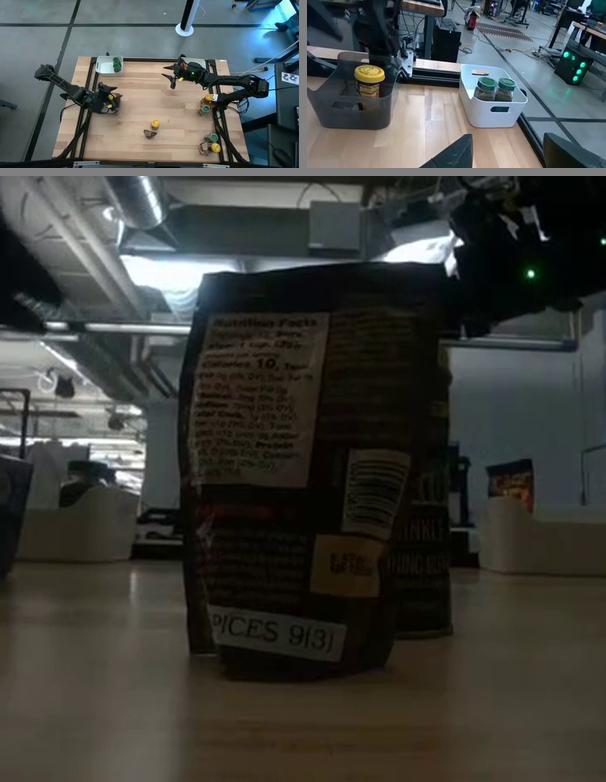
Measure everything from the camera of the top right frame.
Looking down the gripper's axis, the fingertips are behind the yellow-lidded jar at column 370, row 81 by 26.0 centimeters.
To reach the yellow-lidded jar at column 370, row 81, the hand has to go left.
